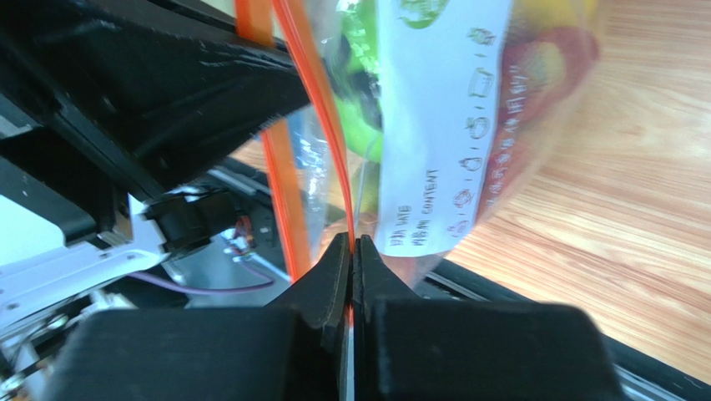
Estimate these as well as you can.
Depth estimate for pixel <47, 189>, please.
10.9 cm
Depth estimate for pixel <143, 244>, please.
43.4 cm
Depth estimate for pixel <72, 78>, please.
9.8 cm
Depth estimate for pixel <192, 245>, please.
49.3 cm
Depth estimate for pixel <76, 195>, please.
11.5 cm
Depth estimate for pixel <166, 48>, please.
10.5 cm
